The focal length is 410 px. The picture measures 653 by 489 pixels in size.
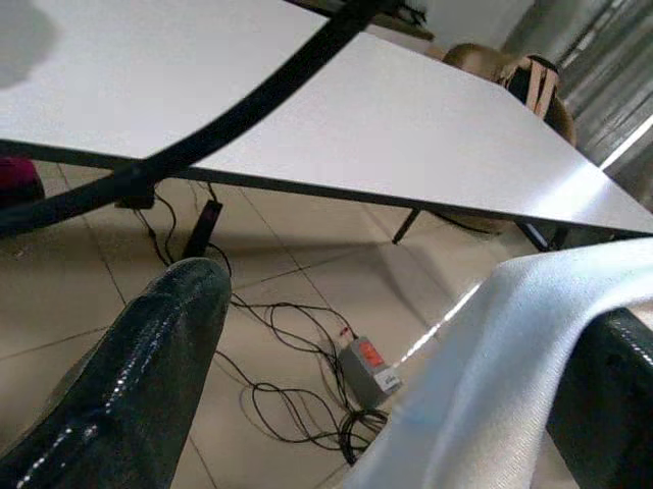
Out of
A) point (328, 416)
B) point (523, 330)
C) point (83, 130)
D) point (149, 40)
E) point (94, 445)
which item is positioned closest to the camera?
point (94, 445)

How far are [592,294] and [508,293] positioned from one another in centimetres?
1.5

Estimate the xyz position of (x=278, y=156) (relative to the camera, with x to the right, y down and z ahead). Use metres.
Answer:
(-0.052, -0.092, 0.455)

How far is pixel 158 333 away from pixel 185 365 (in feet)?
0.04

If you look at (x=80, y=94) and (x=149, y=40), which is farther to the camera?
(x=149, y=40)

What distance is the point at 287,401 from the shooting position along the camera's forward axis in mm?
1008

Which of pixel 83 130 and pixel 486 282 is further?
pixel 83 130

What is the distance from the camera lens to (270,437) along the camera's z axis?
93.0 cm

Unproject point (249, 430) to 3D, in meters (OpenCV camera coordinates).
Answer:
(-0.168, 0.425, 0.923)

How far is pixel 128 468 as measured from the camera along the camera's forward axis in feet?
0.20

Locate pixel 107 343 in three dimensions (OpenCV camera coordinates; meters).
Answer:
(-0.034, 0.016, 0.065)

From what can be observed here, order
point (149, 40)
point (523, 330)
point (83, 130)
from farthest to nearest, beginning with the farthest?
1. point (149, 40)
2. point (83, 130)
3. point (523, 330)

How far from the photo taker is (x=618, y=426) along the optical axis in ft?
0.22

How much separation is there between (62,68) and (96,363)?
45.0 centimetres

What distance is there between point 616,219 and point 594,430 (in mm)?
958

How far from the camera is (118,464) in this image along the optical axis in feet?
0.19

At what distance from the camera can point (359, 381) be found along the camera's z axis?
1.06 m

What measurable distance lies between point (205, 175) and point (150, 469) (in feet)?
1.19

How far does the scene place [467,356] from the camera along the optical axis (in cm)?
8.7

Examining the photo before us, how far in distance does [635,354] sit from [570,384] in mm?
14

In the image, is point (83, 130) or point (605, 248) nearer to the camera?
point (605, 248)

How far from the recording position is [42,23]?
0.45 metres

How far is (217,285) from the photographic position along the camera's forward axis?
0.293ft
